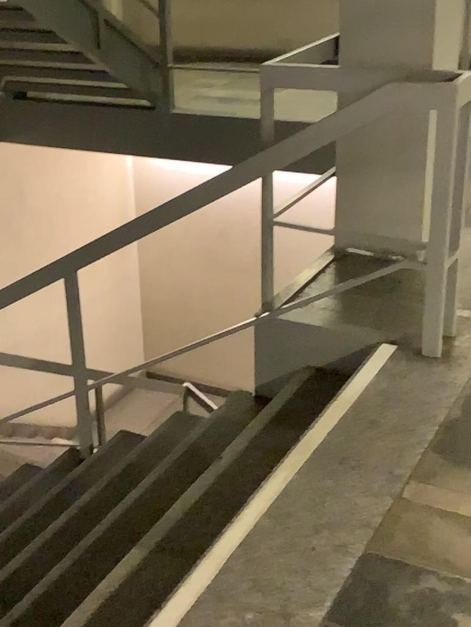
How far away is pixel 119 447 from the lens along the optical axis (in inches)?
150

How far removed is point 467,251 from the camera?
4294 millimetres

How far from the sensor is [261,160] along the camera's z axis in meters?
3.40

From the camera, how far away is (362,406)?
3001 millimetres

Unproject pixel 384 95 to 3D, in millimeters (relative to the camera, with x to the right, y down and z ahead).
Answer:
(472, -691, 3103)

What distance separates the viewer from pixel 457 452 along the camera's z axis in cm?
274

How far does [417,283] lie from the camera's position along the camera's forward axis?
3.35 m

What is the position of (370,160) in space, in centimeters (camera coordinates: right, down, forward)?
(56, -63, 403)

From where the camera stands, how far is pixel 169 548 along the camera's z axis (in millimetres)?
2623

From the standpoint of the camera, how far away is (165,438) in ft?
11.8

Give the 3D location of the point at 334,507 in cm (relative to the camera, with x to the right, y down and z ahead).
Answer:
(25, 49, 252)

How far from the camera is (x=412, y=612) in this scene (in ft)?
7.07
